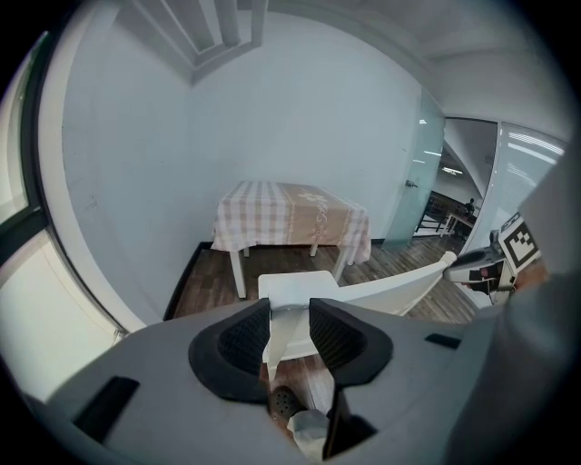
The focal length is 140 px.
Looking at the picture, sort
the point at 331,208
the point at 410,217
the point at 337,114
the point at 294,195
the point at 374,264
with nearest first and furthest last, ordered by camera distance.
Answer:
the point at 331,208
the point at 294,195
the point at 337,114
the point at 374,264
the point at 410,217

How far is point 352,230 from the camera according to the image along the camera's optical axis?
30.43 inches

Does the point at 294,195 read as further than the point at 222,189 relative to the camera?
No

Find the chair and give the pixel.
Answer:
(289, 312)

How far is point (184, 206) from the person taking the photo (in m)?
0.962

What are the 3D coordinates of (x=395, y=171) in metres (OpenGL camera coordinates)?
(1.312, 0.774, -1.415)

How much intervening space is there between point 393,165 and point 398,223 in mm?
814

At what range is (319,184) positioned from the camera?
4.265 feet

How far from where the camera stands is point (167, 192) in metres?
0.708

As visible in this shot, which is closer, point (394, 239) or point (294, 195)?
point (294, 195)

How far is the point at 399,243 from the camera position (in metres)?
1.921

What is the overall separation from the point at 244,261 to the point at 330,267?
2.928 ft

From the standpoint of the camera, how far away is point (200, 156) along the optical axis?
37.50 inches

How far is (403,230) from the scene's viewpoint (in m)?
1.793

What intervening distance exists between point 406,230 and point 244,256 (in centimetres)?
237.3

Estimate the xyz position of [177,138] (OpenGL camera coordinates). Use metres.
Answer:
(-0.823, 0.674, -0.696)

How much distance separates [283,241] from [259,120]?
1015 mm

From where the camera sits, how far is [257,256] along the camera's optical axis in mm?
1391
